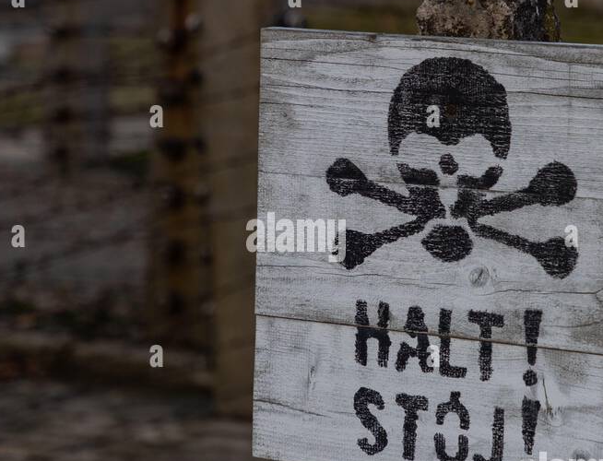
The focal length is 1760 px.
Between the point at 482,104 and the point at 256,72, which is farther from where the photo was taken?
the point at 256,72

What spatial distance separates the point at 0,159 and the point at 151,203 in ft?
15.0

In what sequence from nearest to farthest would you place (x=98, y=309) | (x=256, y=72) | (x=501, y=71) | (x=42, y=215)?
(x=501, y=71) → (x=256, y=72) → (x=98, y=309) → (x=42, y=215)

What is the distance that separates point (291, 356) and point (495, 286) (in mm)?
364

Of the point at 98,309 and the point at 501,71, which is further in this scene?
the point at 98,309

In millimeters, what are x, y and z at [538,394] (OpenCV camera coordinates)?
(353, 243, 2616)

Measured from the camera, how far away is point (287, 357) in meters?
2.80

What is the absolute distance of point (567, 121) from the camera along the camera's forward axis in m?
2.58

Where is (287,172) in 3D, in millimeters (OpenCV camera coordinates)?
(-23, -91, 2783)

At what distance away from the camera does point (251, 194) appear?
673 centimetres

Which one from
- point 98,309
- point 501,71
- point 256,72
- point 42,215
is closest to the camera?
point 501,71

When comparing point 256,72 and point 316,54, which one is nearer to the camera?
point 316,54

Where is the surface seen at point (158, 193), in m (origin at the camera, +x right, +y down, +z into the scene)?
(-0.60, -0.15, 7.32)

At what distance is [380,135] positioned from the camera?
271 centimetres

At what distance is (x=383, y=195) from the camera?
271cm

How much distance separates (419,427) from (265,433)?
10.8 inches

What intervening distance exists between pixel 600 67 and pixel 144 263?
710cm

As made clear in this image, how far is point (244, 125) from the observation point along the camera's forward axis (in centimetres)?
672

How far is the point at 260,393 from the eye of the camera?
283 cm

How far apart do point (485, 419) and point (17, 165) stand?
9607mm

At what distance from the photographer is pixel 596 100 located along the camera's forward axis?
256 centimetres

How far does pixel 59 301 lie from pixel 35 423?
1750 mm

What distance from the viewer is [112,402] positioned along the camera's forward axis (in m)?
7.06
